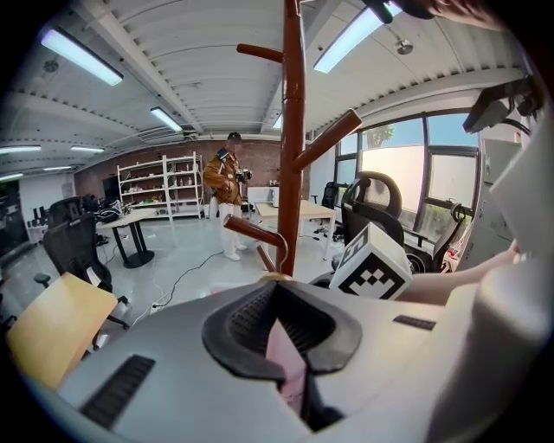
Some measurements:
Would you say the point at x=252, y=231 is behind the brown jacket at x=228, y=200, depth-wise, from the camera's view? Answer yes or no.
no
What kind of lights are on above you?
Long ceiling strip lights
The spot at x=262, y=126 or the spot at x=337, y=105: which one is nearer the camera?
the spot at x=337, y=105
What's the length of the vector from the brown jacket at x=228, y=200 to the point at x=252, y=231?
1.52 m
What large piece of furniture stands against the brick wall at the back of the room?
White shelves
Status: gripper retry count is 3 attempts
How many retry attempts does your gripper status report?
The status reports 3 attempts.
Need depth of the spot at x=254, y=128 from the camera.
4.02 m
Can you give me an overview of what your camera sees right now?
I see a bright, office-like room with desks, black office chairs, white shelves and large windows on the right. A reddish-brown post with several angled pegs stands in front of me, and a person in a brown jacket stands further back. A black-and-white patterned marker cube is to the right of the post, and grey and black gripper parts fill the bottom of the view.
